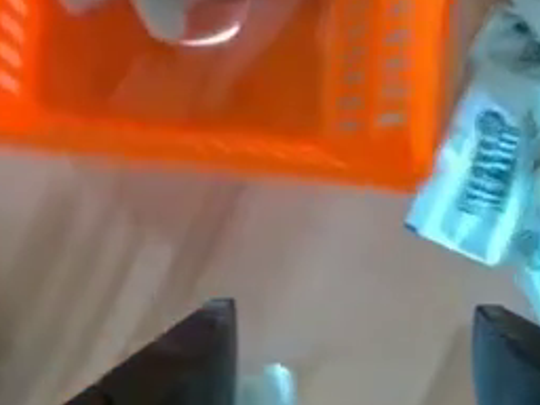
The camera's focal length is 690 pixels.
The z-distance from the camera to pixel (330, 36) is 212 millimetres.
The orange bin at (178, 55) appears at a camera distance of 203 millimetres.
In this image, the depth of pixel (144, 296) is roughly 203 millimetres.
